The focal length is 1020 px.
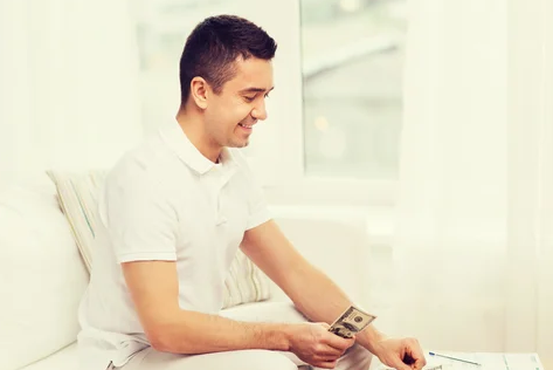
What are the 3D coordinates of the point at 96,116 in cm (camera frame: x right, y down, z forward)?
(-60, -23, 340)

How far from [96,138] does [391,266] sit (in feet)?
3.50

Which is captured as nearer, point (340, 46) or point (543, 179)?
point (543, 179)

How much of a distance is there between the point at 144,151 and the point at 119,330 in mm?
378

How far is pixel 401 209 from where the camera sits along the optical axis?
3032mm

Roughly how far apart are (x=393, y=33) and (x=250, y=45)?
1.35 meters

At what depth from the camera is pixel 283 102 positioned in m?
3.54

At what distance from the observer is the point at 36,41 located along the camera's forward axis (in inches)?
130

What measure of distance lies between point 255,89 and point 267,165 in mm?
1384

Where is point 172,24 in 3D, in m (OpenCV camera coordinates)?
(-0.37, -0.57, 3.58)

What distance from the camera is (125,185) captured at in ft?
6.78

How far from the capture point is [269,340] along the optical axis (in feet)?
6.76

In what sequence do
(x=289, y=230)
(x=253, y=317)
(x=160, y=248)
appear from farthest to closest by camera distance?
(x=289, y=230), (x=253, y=317), (x=160, y=248)

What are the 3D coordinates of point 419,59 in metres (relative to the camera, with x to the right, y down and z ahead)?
(0.42, -0.37, 2.96)

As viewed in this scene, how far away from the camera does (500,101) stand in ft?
9.61

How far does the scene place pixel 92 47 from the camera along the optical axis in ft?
11.1

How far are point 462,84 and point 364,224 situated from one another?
0.52 metres

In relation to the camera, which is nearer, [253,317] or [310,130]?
[253,317]

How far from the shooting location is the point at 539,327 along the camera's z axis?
2940 mm

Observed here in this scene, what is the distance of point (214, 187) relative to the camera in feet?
7.23

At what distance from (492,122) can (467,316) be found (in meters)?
0.58

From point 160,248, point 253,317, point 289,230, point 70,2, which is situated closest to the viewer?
point 160,248

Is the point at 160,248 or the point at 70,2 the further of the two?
the point at 70,2
